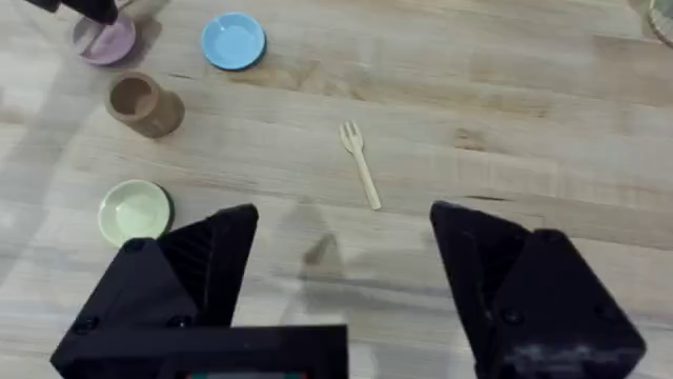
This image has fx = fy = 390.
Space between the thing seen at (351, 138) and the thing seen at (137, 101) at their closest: 19.0 cm
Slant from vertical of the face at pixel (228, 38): 89 deg
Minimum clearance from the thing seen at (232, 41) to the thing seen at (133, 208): 16.3 cm
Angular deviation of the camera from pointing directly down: 11 deg
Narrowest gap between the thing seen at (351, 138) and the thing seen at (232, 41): 13.4 cm
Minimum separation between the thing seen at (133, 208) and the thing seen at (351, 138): 21.1 cm
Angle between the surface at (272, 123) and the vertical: 90 deg
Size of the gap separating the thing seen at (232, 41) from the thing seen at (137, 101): 6.2 cm
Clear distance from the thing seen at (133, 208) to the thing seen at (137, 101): 4.9 cm
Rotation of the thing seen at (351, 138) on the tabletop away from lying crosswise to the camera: 67 deg
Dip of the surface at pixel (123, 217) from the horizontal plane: 3 deg
